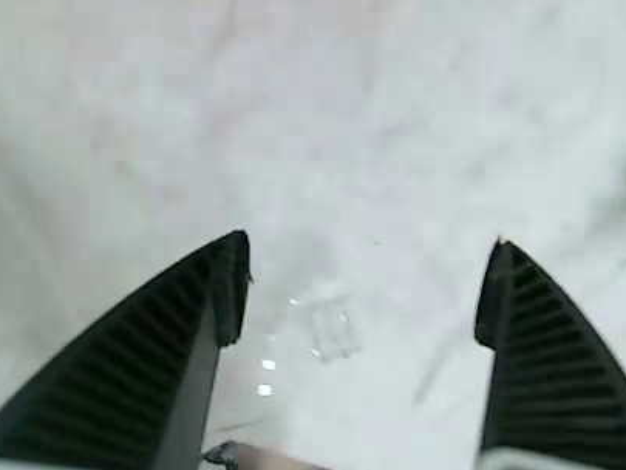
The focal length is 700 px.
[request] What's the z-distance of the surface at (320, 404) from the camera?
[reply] 25.7 cm
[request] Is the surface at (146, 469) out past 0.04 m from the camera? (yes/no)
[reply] Yes
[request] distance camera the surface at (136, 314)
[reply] 11.0 cm
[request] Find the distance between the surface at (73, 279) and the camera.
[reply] 23.4 cm
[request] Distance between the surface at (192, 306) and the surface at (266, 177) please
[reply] 9.9 cm
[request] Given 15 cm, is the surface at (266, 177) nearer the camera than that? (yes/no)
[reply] No
